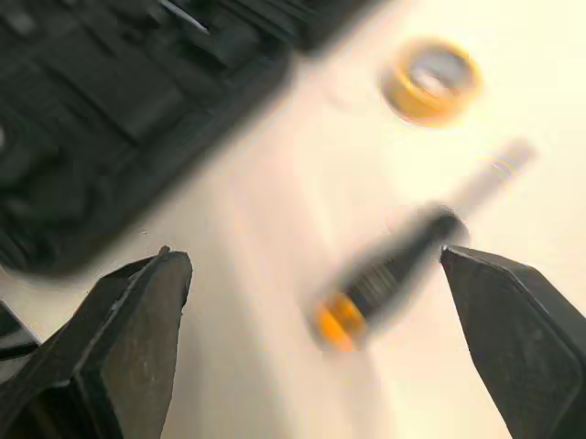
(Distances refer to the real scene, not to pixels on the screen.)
1. How far is pixel [365, 123] away from pixel [103, 72]? Round it. Tell me briefly.
Estimated: 15 cm.
2. How far is pixel [391, 228] away from pixel [211, 69]? Round it. Tell me briefly.
Estimated: 13 cm.
3. How far is pixel [151, 128] away from pixel [256, 106]? Round it. Tell me briefly.
Estimated: 6 cm.
4. Depth reading at pixel [211, 69]? Round it. Tell me briefly.
It's roughly 20 cm from the lens.
5. Depth estimate for pixel [103, 72], please. Round it. Tell me briefly.
It's about 20 cm away.
6. Distance of pixel [391, 228] from the lens? Round it. Tell me briefly.
Approximately 17 cm.
7. Estimate the distance from the camera to pixel [256, 106]. Round it. Tell me briefly.
I'd say 19 cm.
8. For this image, determine the depth of pixel [281, 111]. Round it. Tell me briefly.
The depth is 20 cm.
